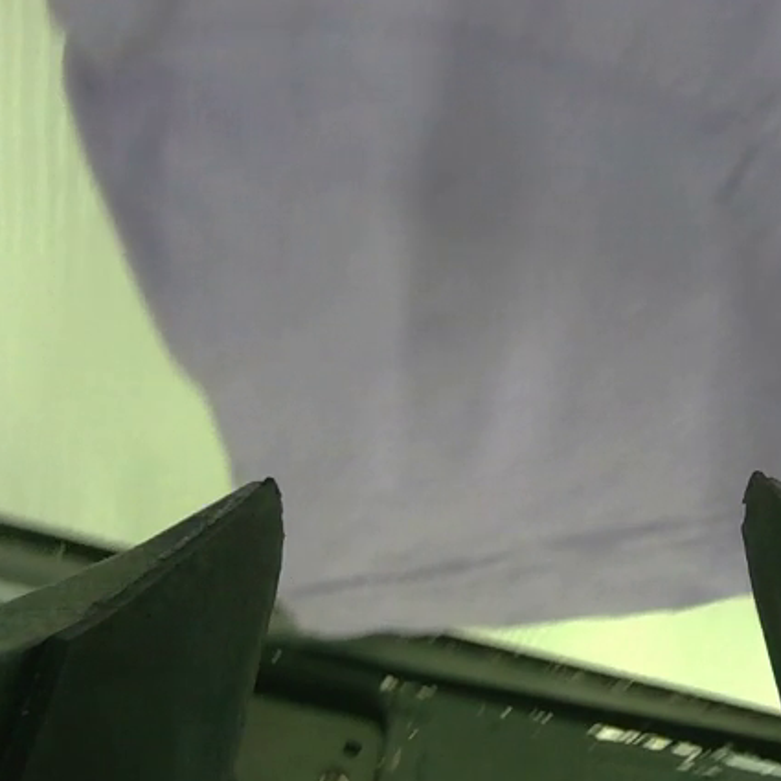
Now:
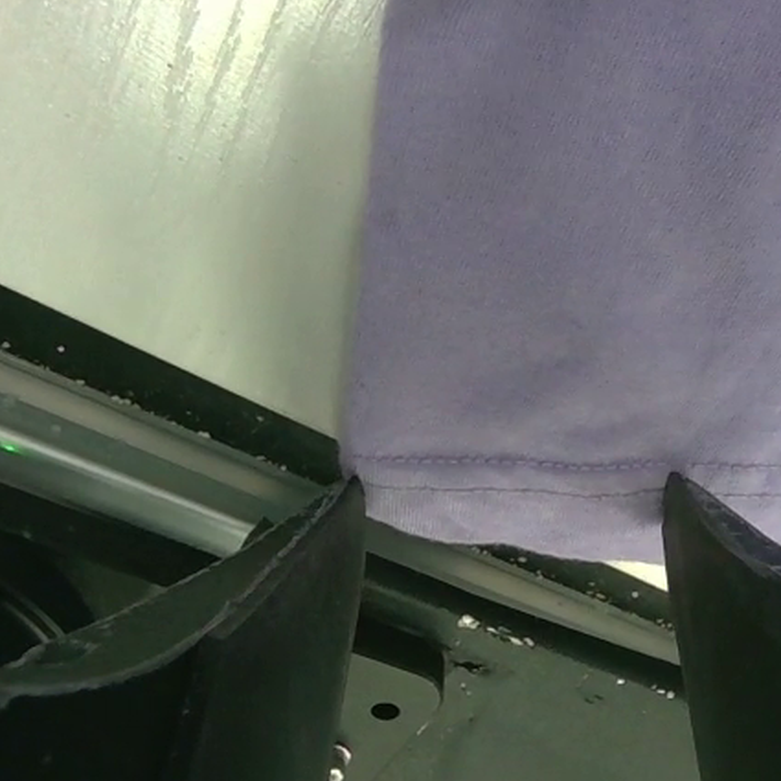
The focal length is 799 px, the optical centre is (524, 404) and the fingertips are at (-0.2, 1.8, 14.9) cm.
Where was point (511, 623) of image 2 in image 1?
[449, 689]
